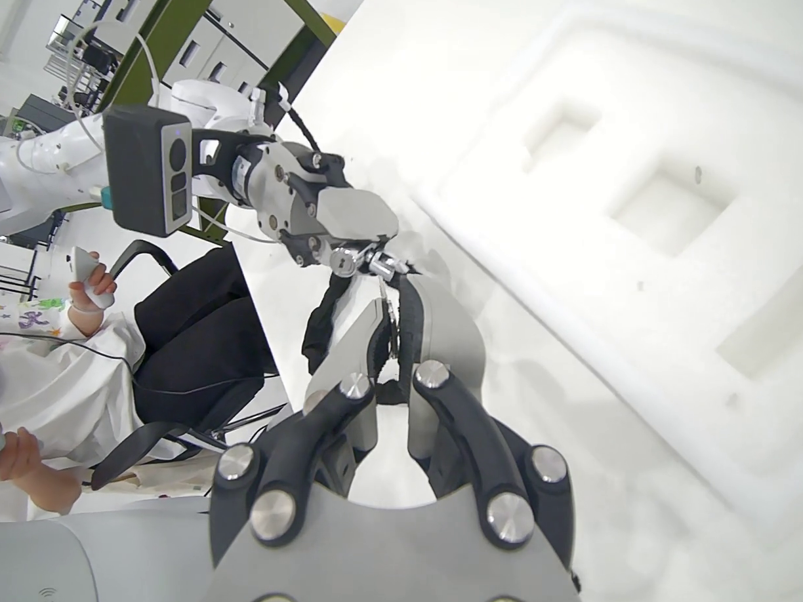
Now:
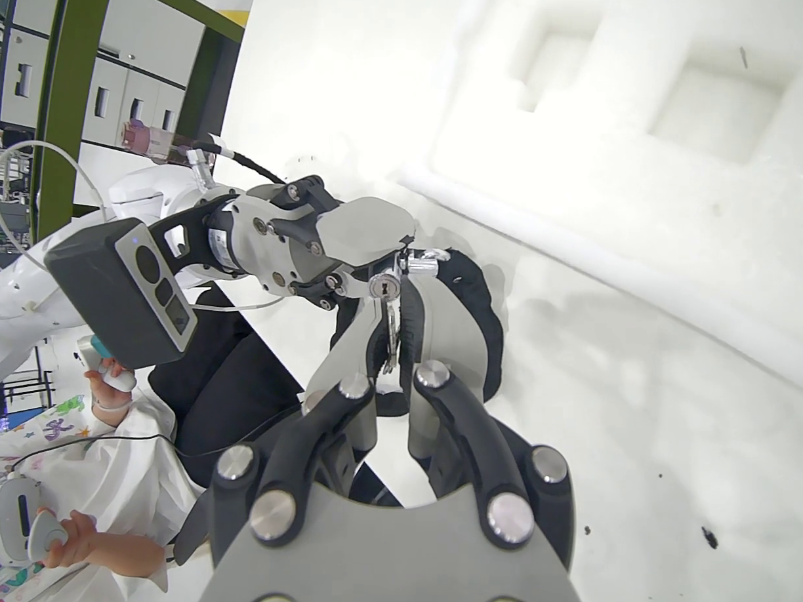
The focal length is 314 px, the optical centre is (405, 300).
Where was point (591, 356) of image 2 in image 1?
[521, 389]
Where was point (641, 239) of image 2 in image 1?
[579, 295]
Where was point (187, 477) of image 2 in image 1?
[133, 408]
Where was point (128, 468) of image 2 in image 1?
[81, 379]
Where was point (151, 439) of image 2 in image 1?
[115, 359]
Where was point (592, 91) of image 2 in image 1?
[578, 172]
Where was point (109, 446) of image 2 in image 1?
[73, 352]
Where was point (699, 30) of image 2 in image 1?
[672, 148]
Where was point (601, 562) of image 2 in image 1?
hidden
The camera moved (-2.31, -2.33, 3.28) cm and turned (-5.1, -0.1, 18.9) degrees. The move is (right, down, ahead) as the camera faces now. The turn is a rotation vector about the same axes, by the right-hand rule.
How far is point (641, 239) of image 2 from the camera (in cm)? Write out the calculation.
Same point in image 1: (579, 295)
Lens distortion: too large to triangulate
Depth by eye ~ 15.6 cm
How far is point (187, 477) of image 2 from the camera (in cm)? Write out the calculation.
Same point in image 1: (133, 408)
Lens distortion: too large to triangulate
Depth by eye ~ 64.8 cm
